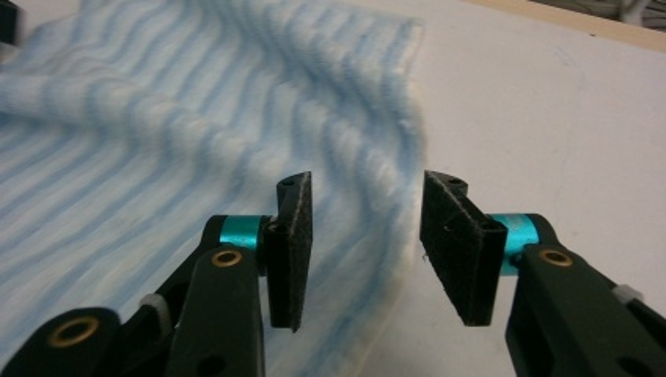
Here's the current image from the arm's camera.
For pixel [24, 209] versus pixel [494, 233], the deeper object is pixel [24, 209].
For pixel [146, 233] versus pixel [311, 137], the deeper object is pixel [311, 137].
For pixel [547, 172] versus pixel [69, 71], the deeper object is pixel [69, 71].
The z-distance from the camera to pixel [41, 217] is 14 cm.
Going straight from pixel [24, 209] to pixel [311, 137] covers 13 cm.
